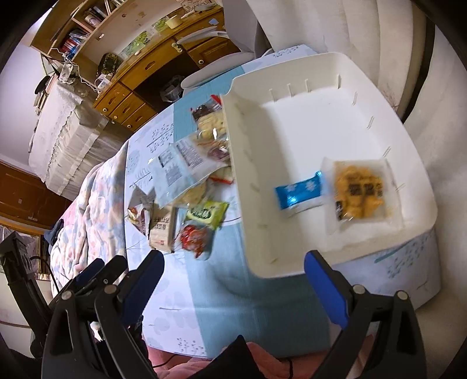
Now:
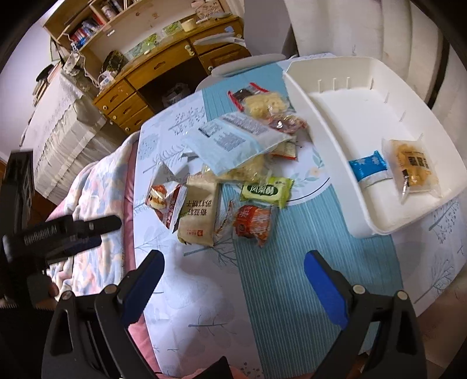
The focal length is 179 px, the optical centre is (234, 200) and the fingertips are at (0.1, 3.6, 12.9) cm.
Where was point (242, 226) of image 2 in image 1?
[182, 243]
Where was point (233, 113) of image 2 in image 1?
[184, 140]
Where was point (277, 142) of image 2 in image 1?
[209, 172]
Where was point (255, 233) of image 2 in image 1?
[191, 249]
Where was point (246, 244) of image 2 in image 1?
[191, 254]
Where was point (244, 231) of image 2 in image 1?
[185, 246]
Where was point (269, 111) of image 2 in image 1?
[213, 135]
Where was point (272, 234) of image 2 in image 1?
[208, 248]
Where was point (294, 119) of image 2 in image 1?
[227, 147]
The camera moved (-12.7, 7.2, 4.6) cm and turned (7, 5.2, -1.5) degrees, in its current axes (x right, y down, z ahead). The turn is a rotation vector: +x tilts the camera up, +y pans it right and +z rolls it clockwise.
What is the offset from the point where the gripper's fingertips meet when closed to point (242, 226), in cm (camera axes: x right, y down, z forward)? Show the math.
In image 1: (182, 243)
Lens distortion: small
With the camera's turn undone = (182, 243) rotated by (-7, -5.2, 1.5) degrees = (160, 267)
Shift in x = 160 - 242 = -82 px
Pixels from centre = 160 - 234 = -74 px
Depth = (focal length · move right - pixels from centre · move ahead) / shift = (179 · (-12.7) - (-74) · 4.6) / (-82) = (-2273.3 - (-340.4)) / (-82) = -1932.9 / (-82) = 23.6 cm
Right of the camera = (x - centre x) · depth / focal length = (242 - 234) · 23.6 / 179 = 1.1 cm
Down from the camera = (y - centre y) · depth / focal length = (226 - 200) · 23.6 / 179 = 3.4 cm
Offset = (right, down, depth) - fingertips = (1.1, 3.4, 23.6) - (0.1, 3.6, 12.9) = (1.0, -0.2, 10.7) cm
Between the fingers? no
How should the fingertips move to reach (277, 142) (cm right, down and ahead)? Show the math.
In image 1: (209, 172)
Lens distortion: small
With the camera's turn undone = (209, 172) rotated by (-7, -5.2, 1.5) degrees = (193, 193)
Shift in x = 193 - 277 = -84 px
Pixels from centre = 193 - 234 = -41 px
Depth = (focal length · move right - pixels from centre · move ahead) / shift = (179 · (-12.7) - (-41) · 4.6) / (-84) = (-2273.3 - (-188.6)) / (-84) = -2084.7 / (-84) = 24.8 cm
Right of the camera ≈ 6.3 cm
Down from the camera ≈ -8.6 cm
Offset = (right, down, depth) - fingertips = (6.3, -8.6, 24.8) - (0.1, 3.6, 12.9) = (6.2, -12.2, 11.9) cm
Between the fingers? no
